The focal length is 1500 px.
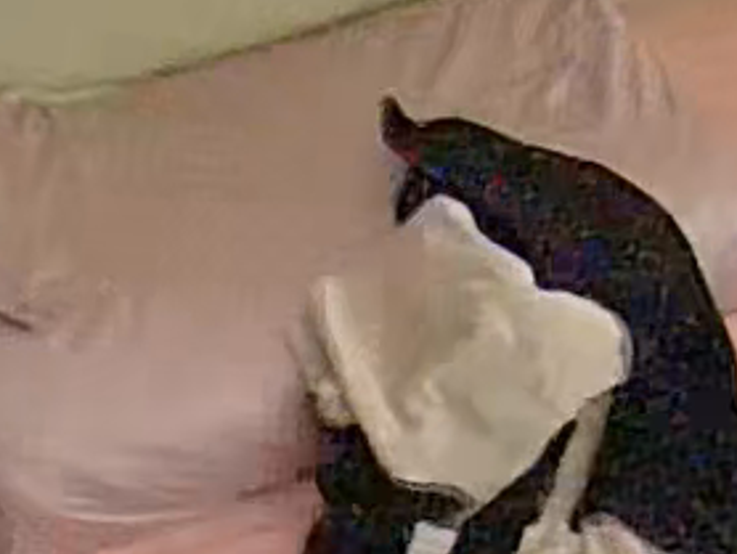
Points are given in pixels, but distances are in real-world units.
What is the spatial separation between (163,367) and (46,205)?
14.0 cm

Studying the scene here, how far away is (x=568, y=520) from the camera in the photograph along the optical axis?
3.096 ft

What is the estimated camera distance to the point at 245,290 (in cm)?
96.3

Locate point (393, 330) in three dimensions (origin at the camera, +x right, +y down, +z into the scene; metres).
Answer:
(0.015, 0.032, 0.922)

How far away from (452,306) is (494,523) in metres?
0.141

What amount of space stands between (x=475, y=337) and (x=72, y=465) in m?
0.261

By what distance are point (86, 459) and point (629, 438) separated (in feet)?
1.154

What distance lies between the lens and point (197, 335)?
3.116 feet

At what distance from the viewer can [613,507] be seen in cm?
97.8

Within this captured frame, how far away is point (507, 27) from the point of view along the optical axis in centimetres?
114.1

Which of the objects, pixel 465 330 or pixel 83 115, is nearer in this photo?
pixel 465 330

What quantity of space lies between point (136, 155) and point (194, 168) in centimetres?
4.2

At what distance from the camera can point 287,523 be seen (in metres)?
0.947

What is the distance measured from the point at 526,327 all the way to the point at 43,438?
0.305 meters

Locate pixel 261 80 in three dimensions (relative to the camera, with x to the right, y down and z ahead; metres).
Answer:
(-0.080, -0.146, 1.110)

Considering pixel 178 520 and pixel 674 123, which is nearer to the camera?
pixel 178 520

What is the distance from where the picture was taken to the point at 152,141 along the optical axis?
1.057m

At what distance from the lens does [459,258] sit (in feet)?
3.108

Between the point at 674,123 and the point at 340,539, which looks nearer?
the point at 340,539

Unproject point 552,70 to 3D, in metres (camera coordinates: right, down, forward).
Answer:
(0.137, -0.154, 1.113)

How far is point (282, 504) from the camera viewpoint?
0.948 metres
